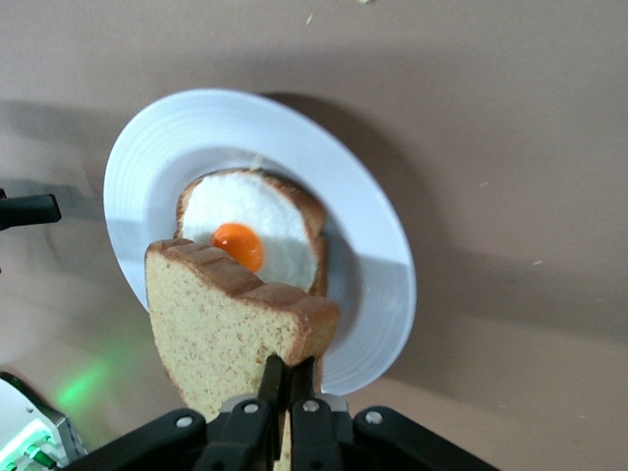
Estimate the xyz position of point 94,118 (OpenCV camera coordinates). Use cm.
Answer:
(-16.2, -8.7, 27.5)

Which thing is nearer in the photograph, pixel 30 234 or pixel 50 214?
pixel 50 214

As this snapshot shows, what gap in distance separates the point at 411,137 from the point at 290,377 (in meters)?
0.132

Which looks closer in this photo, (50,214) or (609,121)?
(609,121)

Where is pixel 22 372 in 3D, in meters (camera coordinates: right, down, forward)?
(-0.435, 0.200, 0.556)

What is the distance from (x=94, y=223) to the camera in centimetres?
33.0

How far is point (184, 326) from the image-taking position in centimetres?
18.1

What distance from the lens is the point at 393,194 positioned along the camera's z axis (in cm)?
21.5

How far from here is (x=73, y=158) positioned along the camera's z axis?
11.96 inches

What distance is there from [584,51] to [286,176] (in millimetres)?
145

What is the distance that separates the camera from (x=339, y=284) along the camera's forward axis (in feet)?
0.751

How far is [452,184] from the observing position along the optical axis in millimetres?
200

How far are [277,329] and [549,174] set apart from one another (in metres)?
0.147

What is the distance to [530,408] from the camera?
0.244 meters

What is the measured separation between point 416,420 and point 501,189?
19.1cm

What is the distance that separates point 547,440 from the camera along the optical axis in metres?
0.250

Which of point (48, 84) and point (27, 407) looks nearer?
point (48, 84)

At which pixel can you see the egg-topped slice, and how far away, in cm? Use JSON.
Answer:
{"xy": [257, 230], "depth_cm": 21.5}
